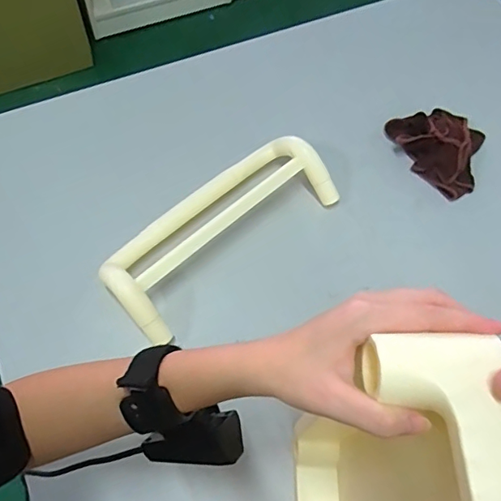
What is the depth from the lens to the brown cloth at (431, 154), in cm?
71.2
